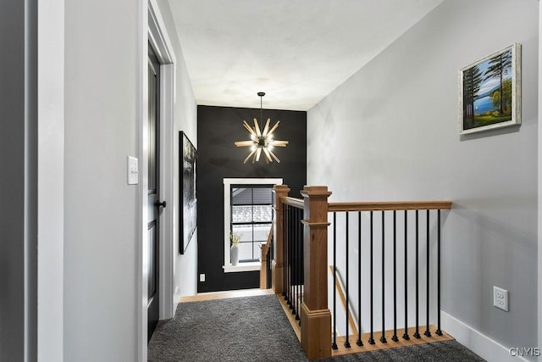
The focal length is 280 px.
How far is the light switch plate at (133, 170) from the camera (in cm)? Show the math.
Endpoints: (132, 156), (132, 184)
Physical span ≈ 12.7 cm
Span in the image = 184 - 156 = 28 px
Depth = focal length * physical span / span in the image = 280 * 12.7 / 28 = 127.0 cm
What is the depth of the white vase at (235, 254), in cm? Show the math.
Endpoints: (234, 245), (234, 265)
Physical span ≈ 38.8 cm
Span in the image = 265 - 245 = 20 px
Depth = focal length * physical span / span in the image = 280 * 38.8 / 20 = 543.2 cm
